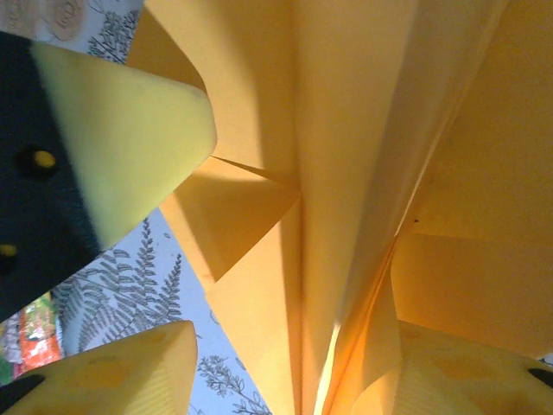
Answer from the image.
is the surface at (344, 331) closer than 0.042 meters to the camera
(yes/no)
No.
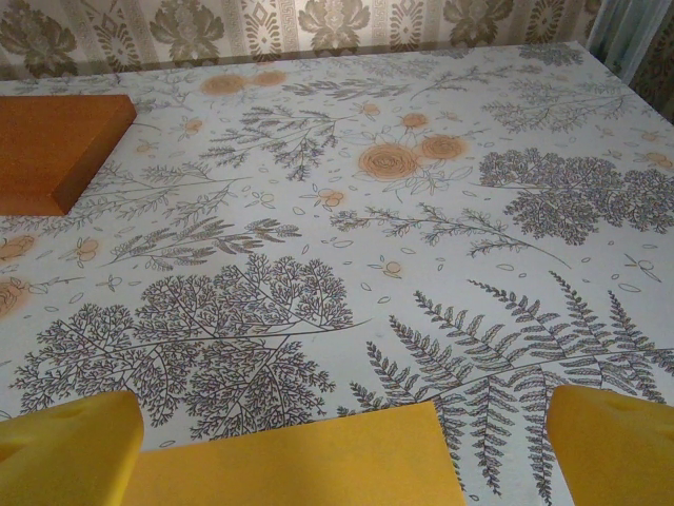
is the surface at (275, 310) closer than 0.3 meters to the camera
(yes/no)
Yes.
